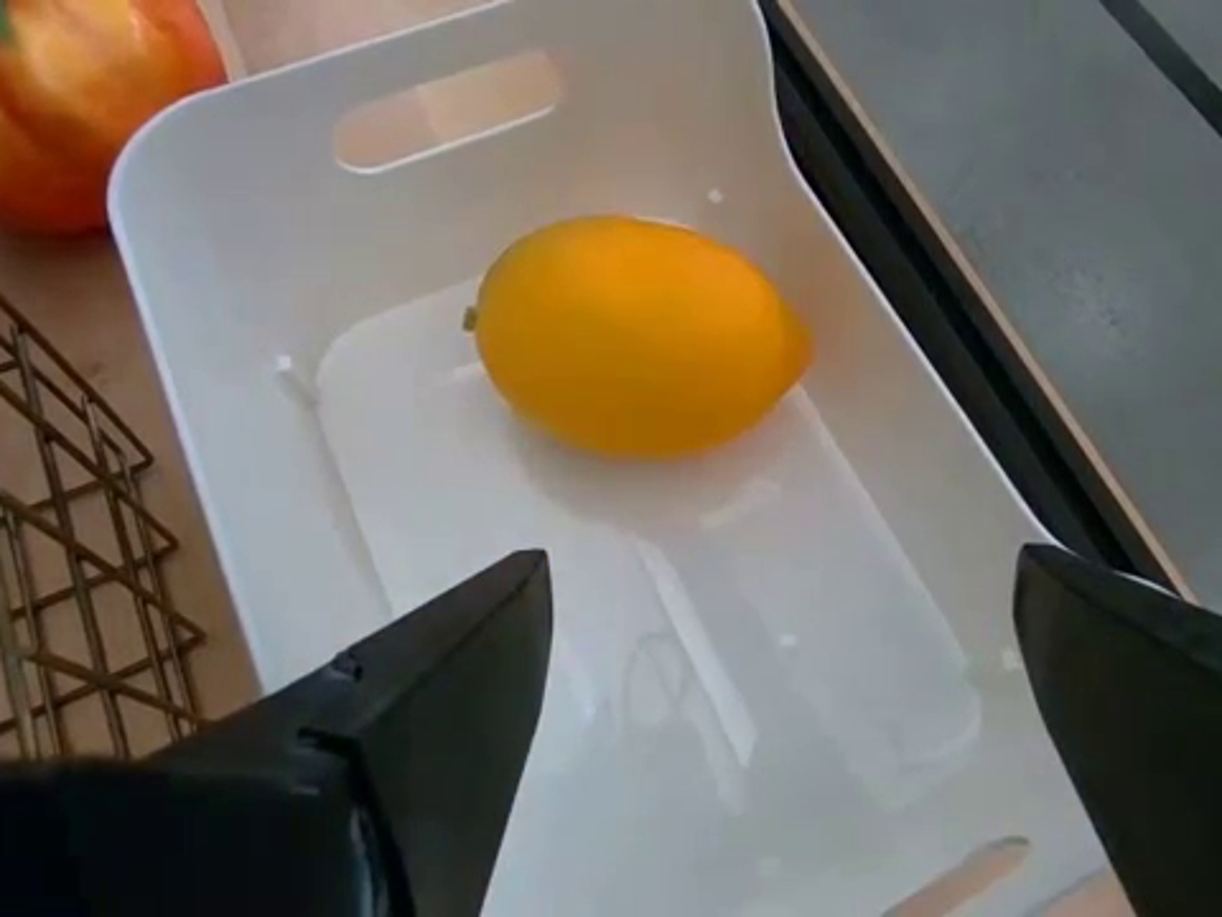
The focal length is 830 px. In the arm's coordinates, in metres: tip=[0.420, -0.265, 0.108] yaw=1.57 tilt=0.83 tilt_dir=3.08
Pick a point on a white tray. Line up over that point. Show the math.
White tray: at (724, 635)
Where the gripper would land: (715, 729)
Error right in the image ≈ 0.002 m
Error up in the image ≈ 0.022 m
Image right, in the arm's axes = (cos(yaw), sin(yaw)) = (cos(1.57), sin(1.57)) = (0.001, 1.000)
Image up, in the arm's axes = (-sin(yaw), cos(yaw)) = (-1.000, 0.001)
Move = error right × image right + error up × image up = 0.002 × (0.001, 1.000) + 0.022 × (-1.000, 0.001) = (-0.022, 0.002) m
Goal = tip + move = (0.420, -0.265) + (-0.022, 0.002) = (0.398, -0.263) m
Length of the move = √((-0.022)² + 0.002²) = 0.022 m
Lined up before the move (within 0.02 m)? 0.022 ≥ 0.02, so no
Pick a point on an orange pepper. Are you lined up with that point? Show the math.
Orange pepper: at (36, 103)
Where the gripper would land: (715, 729)
Error right in the image ≈ -0.169 m
Error up in the image ≈ 0.133 m
Image right, in the arm's axes = (cos(yaw), sin(yaw)) = (cos(1.57), sin(1.57)) = (0.001, 1.000)
Image up, in the arm's axes = (-sin(yaw), cos(yaw)) = (-1.000, 0.001)
Move = error right × image right + error up × image up = -0.169 × (0.001, 1.000) + 0.133 × (-1.000, 0.001) = (-0.133, -0.169) m
Goal = tip + move = (0.420, -0.265) + (-0.133, -0.169) = (0.287, -0.434) m
Length of the move = √((-0.133)² + (-0.169)²) = 0.215 m
Lined up (within 0.02 m)? 0.215 ≥ 0.02, so no
